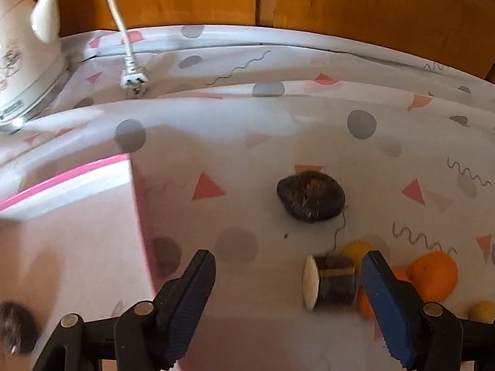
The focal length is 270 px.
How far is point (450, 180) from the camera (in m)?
0.253
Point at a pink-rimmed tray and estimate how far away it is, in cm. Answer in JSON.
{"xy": [56, 179], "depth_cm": 16.1}
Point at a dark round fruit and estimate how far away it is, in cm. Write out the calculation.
Position in the image: (310, 199)
Opposite edges: (283, 206), (341, 187)
Size in the image = sqrt((341 - 283)**2 + (206 - 187)**2) = 61 px
Real size ~ 4.5 cm
Depth = focal length * real size / size in the image = 270 * 4.5 / 61 = 19.9 cm
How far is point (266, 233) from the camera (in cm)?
19.7
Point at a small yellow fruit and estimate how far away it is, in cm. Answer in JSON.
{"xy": [484, 310], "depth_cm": 16.0}
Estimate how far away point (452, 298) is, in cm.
18.2
